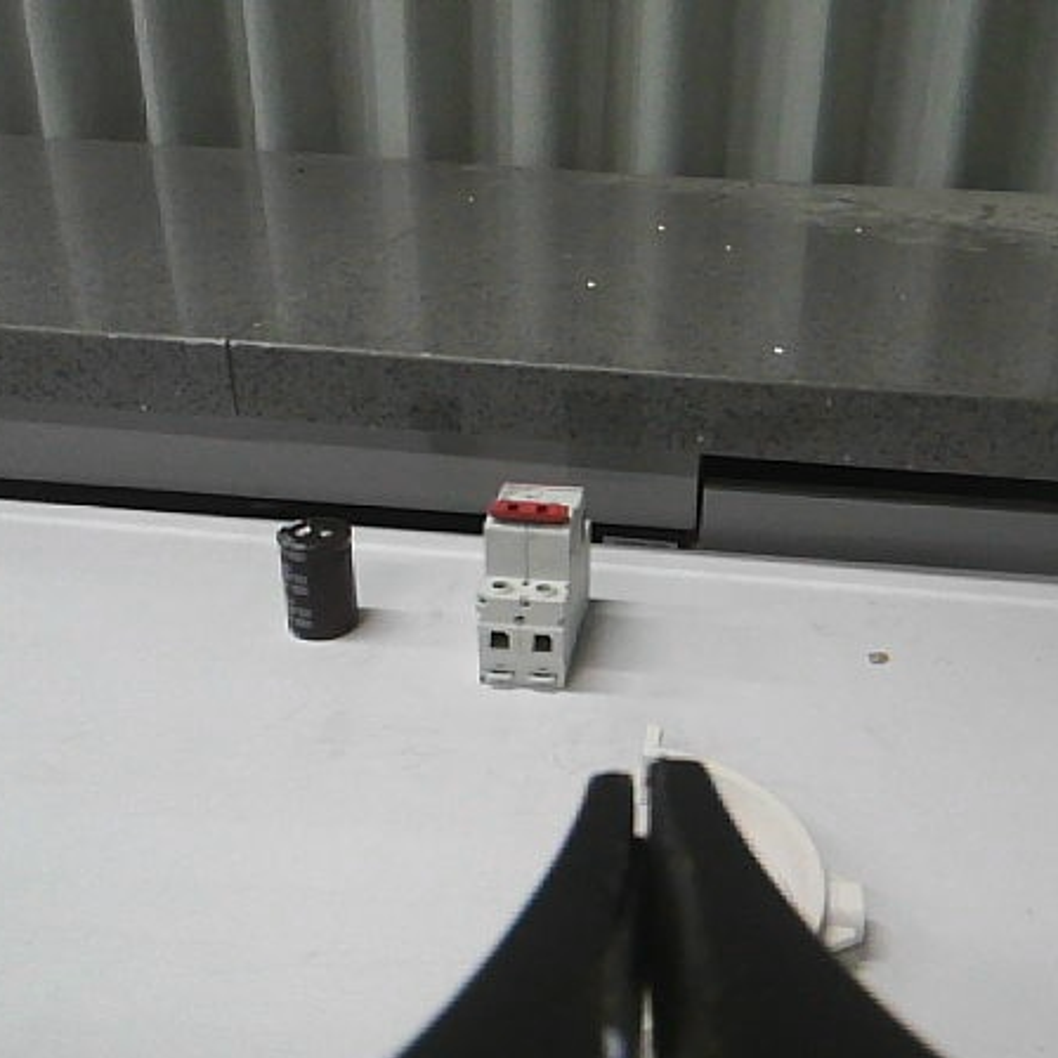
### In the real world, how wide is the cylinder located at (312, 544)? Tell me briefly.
The cylinder located at (312, 544) is roughly 28 mm across.

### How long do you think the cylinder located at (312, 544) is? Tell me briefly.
The real-world length of the cylinder located at (312, 544) comes to approximately 53 mm.

